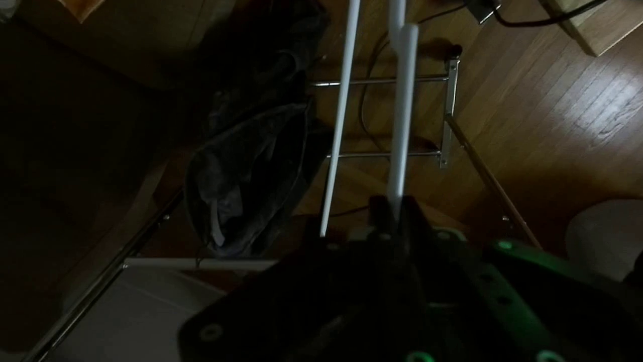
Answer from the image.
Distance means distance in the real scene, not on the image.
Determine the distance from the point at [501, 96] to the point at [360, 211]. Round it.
approx 2 feet
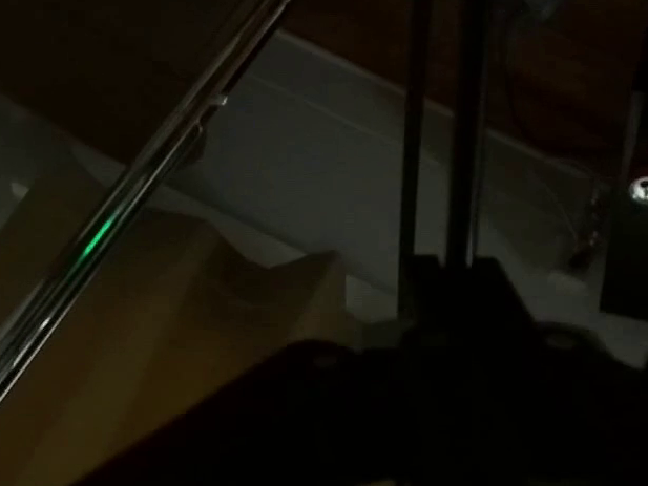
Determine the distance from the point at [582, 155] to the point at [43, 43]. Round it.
approx 4 feet
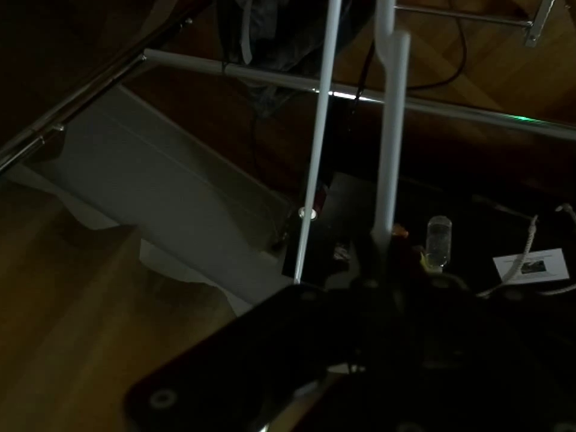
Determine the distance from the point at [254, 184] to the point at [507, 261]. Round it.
approx 3 feet
